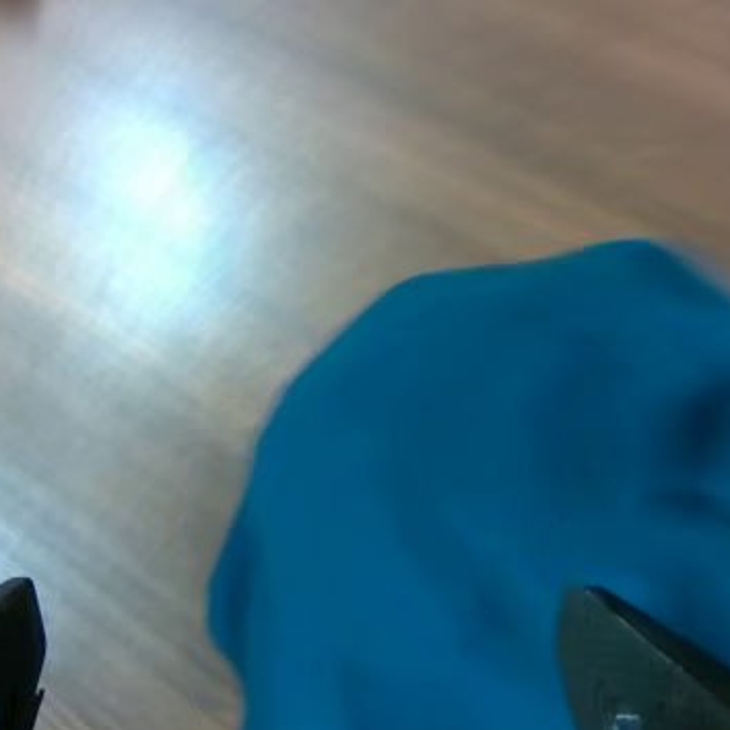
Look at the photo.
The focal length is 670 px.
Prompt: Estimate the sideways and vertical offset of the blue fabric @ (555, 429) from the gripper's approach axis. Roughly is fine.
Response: 9 centimetres to the right, then 5 centimetres down

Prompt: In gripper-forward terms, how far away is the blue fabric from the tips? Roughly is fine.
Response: Roughly 14 centimetres

